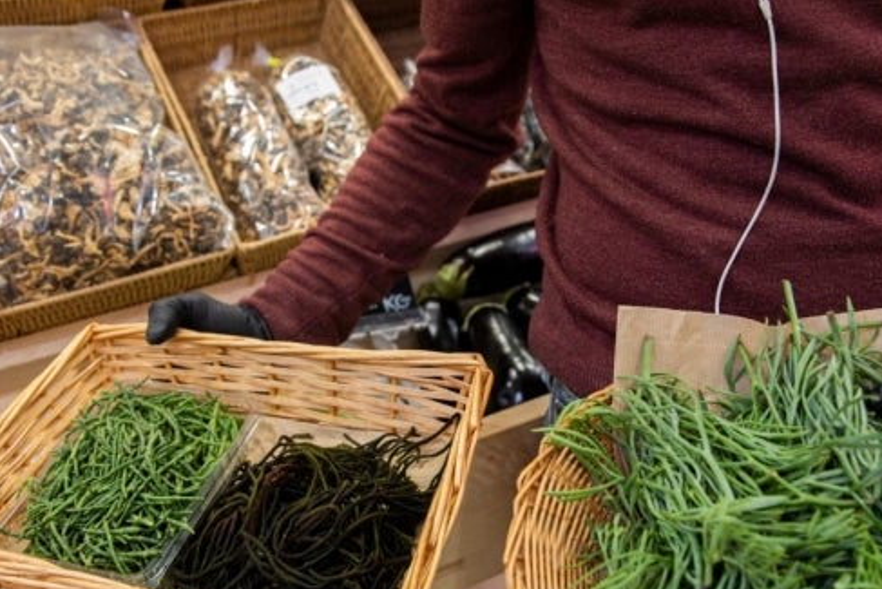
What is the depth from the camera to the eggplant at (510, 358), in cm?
173.3
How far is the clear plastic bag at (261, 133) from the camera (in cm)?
179.0
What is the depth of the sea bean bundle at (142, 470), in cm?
106.5
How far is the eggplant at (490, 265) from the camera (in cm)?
182.0
